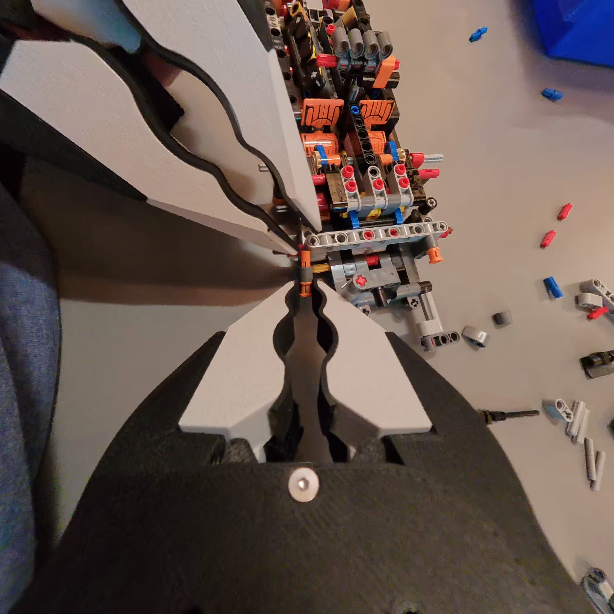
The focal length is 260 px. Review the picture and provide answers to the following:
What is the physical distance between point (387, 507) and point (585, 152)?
33.2 cm

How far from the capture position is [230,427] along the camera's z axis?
0.063 meters

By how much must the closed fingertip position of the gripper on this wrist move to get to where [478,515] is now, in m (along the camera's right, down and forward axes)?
(0.030, 0.052, -0.107)

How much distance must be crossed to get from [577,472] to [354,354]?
0.641 feet

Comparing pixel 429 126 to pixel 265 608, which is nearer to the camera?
pixel 265 608

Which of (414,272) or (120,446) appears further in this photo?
(414,272)

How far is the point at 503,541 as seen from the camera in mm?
43

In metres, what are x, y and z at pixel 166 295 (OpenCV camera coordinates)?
(-0.078, -0.006, 0.143)

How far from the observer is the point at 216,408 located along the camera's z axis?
0.222 ft

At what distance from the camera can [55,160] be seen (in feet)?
0.264

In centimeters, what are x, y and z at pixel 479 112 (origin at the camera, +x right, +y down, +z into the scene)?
(14.1, -15.9, 21.0)

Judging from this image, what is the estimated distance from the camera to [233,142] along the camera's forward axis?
6.63 inches

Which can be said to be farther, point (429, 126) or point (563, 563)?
point (429, 126)

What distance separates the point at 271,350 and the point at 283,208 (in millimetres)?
99

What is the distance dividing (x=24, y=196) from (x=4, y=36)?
106 mm

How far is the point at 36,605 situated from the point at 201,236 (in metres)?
0.145

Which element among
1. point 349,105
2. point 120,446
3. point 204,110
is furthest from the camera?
point 204,110

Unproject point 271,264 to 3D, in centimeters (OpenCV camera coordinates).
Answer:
(-2.1, -2.6, 15.7)

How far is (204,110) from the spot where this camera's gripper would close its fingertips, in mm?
134

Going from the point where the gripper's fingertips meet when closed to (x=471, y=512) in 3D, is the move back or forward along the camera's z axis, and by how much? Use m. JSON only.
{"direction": "back", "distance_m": 0.106}

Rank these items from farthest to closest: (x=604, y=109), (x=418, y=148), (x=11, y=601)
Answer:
(x=604, y=109) → (x=418, y=148) → (x=11, y=601)

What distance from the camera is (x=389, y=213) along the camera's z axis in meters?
0.150

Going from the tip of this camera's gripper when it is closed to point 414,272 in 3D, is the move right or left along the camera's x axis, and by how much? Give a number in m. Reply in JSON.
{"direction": "right", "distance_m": 0.065}

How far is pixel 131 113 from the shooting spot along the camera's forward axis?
7.9cm

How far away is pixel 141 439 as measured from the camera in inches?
2.38

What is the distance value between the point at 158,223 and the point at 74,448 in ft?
0.399

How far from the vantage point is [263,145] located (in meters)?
0.092
